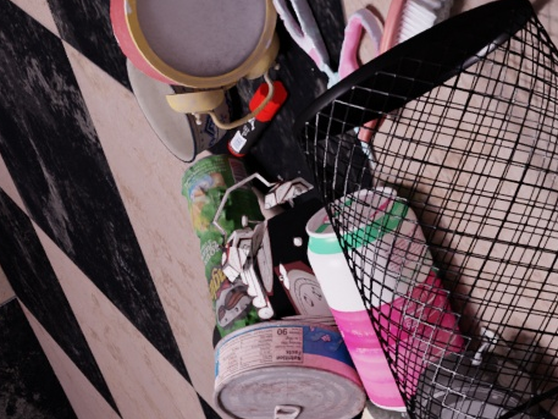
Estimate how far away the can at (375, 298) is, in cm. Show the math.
Edges: (316, 212), (404, 411)
True size across the line of sight ≈ 17.1 cm
Size in the image = sqrt((404 - 316)^2 + (411 - 212)^2) = 218 px
Focal length ≈ 1120 px
Distance from the camera = focal length * true size / size in the image = 1120 * 17.1 / 218 = 87.9 cm
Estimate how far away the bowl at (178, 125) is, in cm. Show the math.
Edges: (126, 63), (215, 145)
True size across the line of sight ≈ 11.3 cm
Size in the image = sqrt((215 - 126)^2 + (145 - 63)^2) = 121 px
Distance from the camera = focal length * true size / size in the image = 1120 * 11.3 / 121 = 104.6 cm
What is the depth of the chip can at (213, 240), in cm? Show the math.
Edges: (209, 153), (250, 325)
True size across the line of sight ≈ 16.5 cm
Size in the image = sqrt((250 - 209)^2 + (325 - 153)^2) = 177 px
Distance from the camera = focal length * true size / size in the image = 1120 * 16.5 / 177 = 104.4 cm
